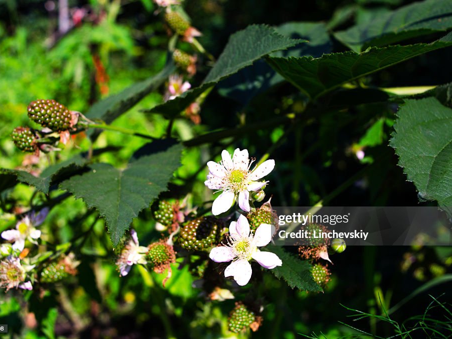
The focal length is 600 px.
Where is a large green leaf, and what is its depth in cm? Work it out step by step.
Location: (231, 61)
Endpoints: (154, 112), (276, 32)
Apparent span = √((276 - 154)² + (112 - 32)²) = 146 px
Actual span ≈ 7.1 cm
Depth = focal length · actual span / apparent span = 600 · 7.1 / 146 = 29.2 cm
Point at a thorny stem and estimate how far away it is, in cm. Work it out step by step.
Location: (120, 130)
Endpoints: (88, 124), (157, 138)
Apparent span = √((157 - 88)² + (138 - 124)²) = 70 px
Actual span ≈ 3.5 cm
Depth = focal length · actual span / apparent span = 600 · 3.5 / 70 = 30.0 cm
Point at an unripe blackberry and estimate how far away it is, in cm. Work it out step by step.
Location: (50, 114)
Endpoints: (27, 106), (71, 123)
Apparent span = √((71 - 27)² + (123 - 106)²) = 47 px
Actual span ≈ 2.2 cm
Depth = focal length · actual span / apparent span = 600 · 2.2 / 47 = 28.1 cm
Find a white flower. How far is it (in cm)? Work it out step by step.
Location: (245, 250)
Endpoints: (224, 276), (270, 225)
Apparent span = √((270 - 224)² + (276 - 225)²) = 69 px
Actual span ≈ 2.9 cm
Depth = focal length · actual span / apparent span = 600 · 2.9 / 69 = 25.2 cm
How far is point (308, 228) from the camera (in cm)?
27.1
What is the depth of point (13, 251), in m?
0.29
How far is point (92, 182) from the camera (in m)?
0.28
